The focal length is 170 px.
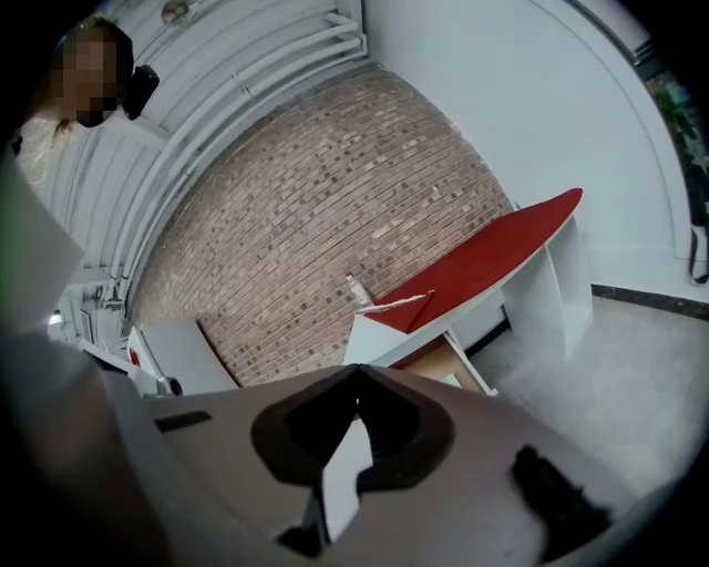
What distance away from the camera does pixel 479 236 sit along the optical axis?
85.5 centimetres

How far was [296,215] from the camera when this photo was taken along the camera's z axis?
3.385 feet

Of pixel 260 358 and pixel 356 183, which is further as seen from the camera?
pixel 260 358

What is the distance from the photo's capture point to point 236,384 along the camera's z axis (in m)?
1.14

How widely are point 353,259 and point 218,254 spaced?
1.09 meters

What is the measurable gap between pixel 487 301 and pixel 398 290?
0.56 metres

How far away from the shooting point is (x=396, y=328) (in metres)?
0.50

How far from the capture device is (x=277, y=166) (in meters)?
1.00

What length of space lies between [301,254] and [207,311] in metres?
1.05

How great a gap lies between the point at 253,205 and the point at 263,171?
10.92 inches

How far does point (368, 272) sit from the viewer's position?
3.424 ft

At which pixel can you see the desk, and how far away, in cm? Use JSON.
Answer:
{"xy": [487, 260], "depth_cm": 50.3}

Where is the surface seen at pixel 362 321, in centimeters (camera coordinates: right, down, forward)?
(2.3, 18.8, 81.5)

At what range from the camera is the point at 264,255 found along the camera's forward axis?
107.3cm

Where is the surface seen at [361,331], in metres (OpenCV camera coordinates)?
(0.015, 0.206, 0.701)

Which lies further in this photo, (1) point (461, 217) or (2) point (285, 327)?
(2) point (285, 327)

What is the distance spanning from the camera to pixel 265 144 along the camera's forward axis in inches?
38.79

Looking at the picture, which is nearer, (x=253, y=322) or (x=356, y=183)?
(x=356, y=183)
